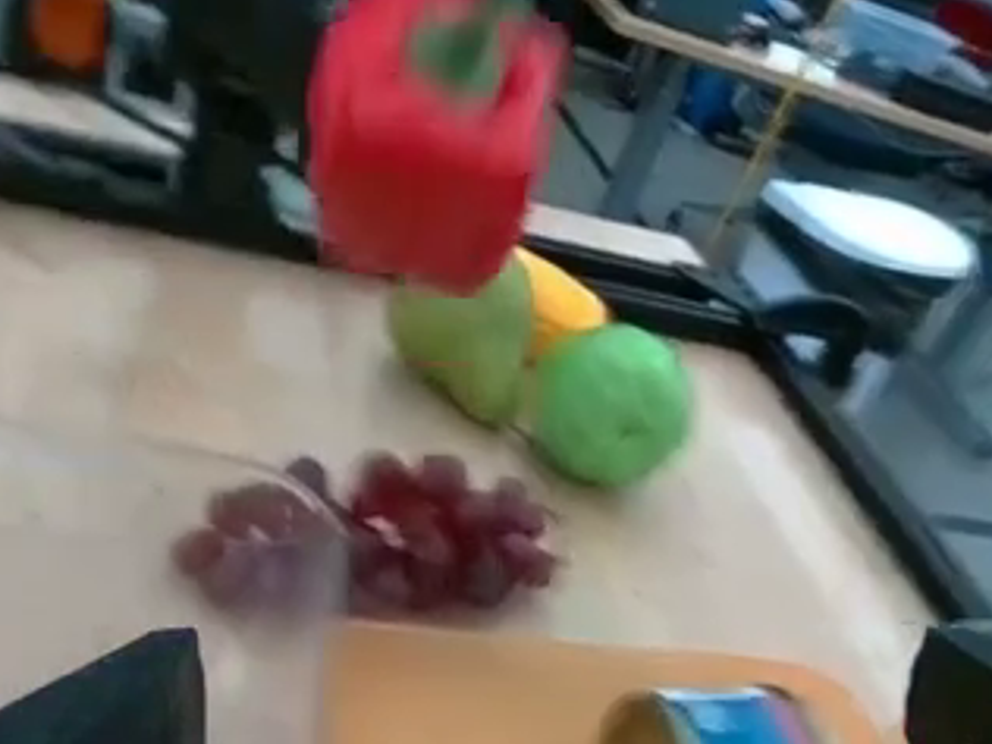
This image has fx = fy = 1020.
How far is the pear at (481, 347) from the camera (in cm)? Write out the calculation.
True span ≈ 6.6 cm
Edges: (408, 366), (533, 334)
Span in pixels = √((533 − 408)² + (366 − 334)²) = 129 px
Distance = focal length × true span / span in pixels = 1020 × 6.6 / 129 = 52.2 cm
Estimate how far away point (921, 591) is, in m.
0.520
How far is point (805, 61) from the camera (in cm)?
216.1
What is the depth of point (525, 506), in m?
0.406
